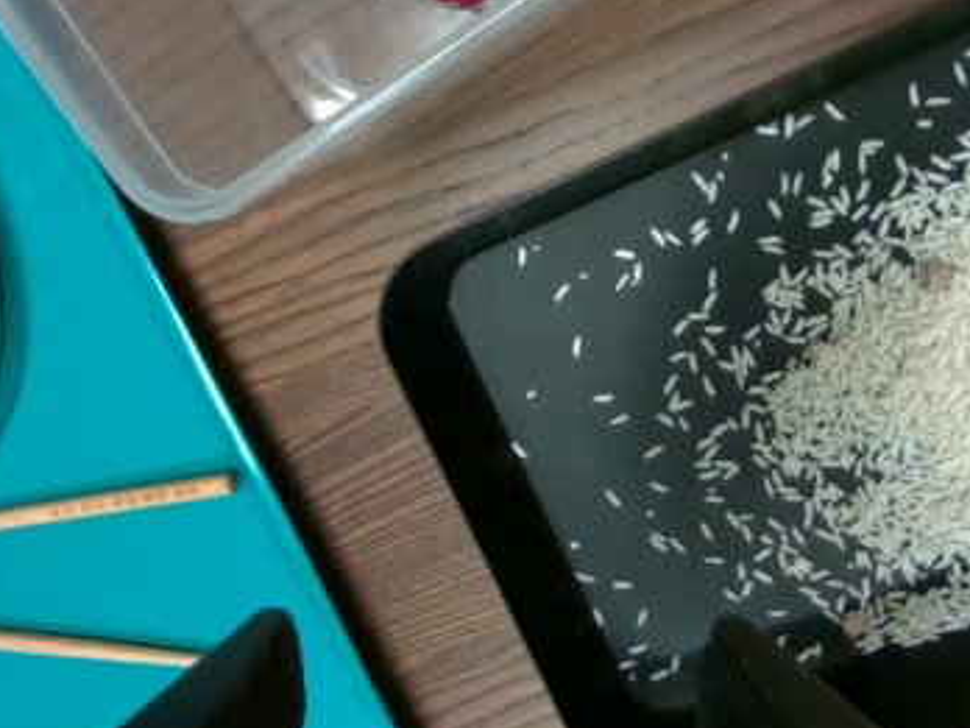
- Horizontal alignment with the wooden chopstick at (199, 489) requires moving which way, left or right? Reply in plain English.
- The answer is left.
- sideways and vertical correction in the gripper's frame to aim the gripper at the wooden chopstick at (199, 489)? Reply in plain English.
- It's 10.6 centimeters to the left and 11.1 centimeters down in the gripper's frame.
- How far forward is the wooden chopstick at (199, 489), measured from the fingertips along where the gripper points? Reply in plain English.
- Estimated 19.3 centimeters.
